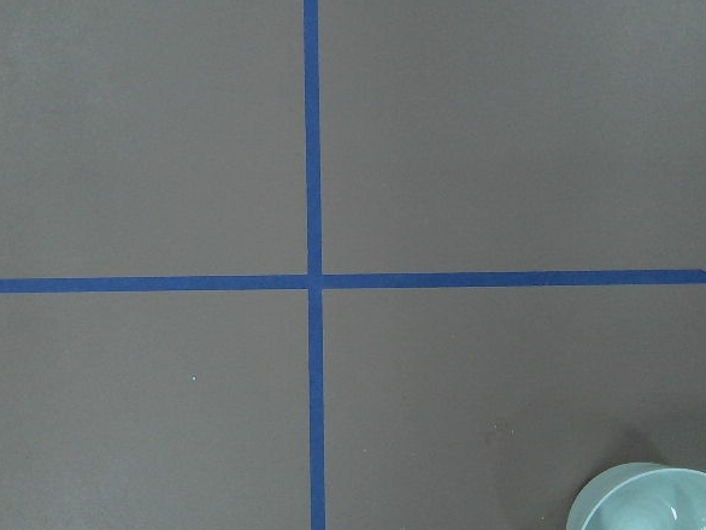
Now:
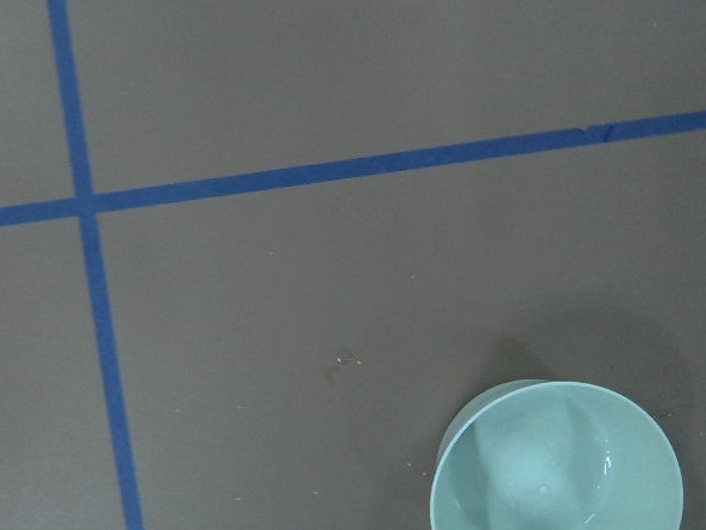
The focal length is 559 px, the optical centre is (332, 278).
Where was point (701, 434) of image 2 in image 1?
out of view
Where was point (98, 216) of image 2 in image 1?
[323, 291]
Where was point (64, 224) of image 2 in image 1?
[296, 294]
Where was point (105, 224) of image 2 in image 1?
[327, 298]
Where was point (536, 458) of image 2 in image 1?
[646, 526]
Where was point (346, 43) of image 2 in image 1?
[530, 185]
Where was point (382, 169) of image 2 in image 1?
[547, 282]
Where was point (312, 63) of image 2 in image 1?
[503, 196]
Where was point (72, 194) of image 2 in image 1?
[306, 272]
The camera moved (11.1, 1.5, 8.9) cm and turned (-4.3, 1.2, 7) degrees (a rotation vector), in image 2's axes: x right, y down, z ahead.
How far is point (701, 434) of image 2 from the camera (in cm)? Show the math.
In image 1: out of view, so can't triangulate
Estimated depth ≈ 31.1 cm
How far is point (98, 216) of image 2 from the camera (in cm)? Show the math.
In image 1: (323, 291)
Lens distortion: small
Without the rotation = (323, 291) rotated by (4.3, -1.2, -7) degrees = (310, 251)
Disparity in x = 310 − 98 = 212 px
Pixels from centre = 310 − 332 = -22 px
Depth = (focal length × move right − pixels from centre × move ahead) / disparity = (559 × 11.1 − (-22) × 8.9) / 212 = (6204.9 − (-195.8)) / 212 = 6400.7 / 212 = 30.2 cm
